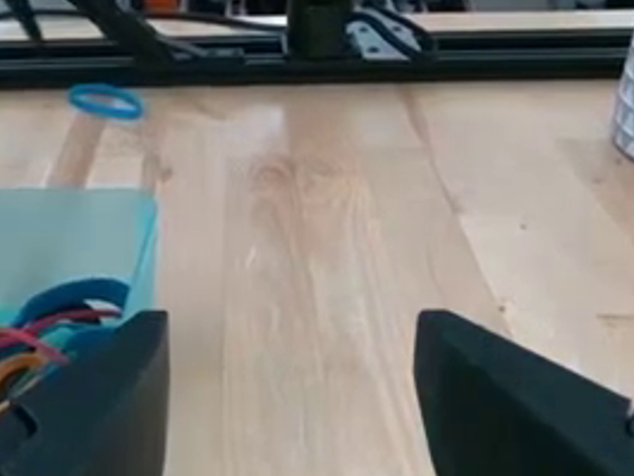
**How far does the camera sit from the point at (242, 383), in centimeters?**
About 35.7 cm.

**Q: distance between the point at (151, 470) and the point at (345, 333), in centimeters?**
Estimated: 30.1 cm.

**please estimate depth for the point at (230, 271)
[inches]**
16.9 in or so.

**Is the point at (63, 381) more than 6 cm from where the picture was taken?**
Yes

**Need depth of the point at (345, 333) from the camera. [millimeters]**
390 mm or so.

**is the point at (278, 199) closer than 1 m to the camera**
Yes

